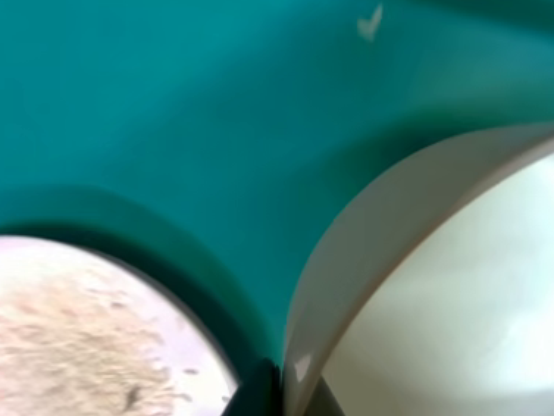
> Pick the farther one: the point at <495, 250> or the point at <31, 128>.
The point at <31, 128>
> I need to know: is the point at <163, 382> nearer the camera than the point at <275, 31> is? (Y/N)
N
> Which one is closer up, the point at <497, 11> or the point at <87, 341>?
The point at <497, 11>
